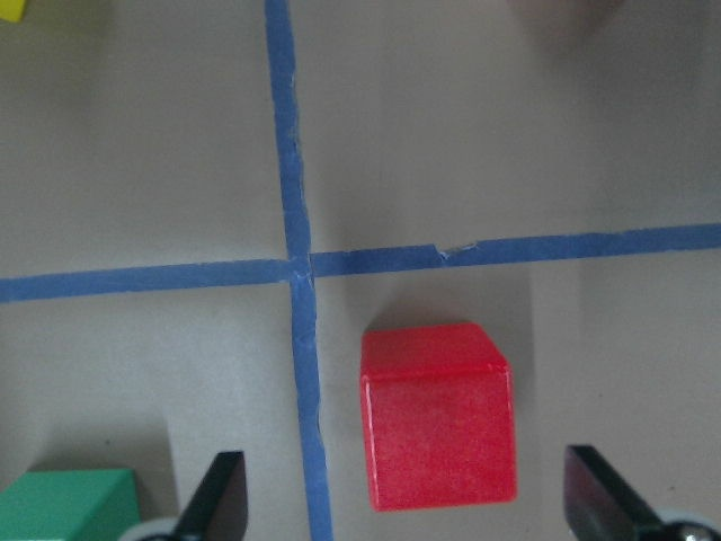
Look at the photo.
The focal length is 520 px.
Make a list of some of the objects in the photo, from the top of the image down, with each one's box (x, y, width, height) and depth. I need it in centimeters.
- red cube: [360, 323, 157, 188]; 16.8 cm
- green cube: [0, 469, 140, 72]; 19.7 cm

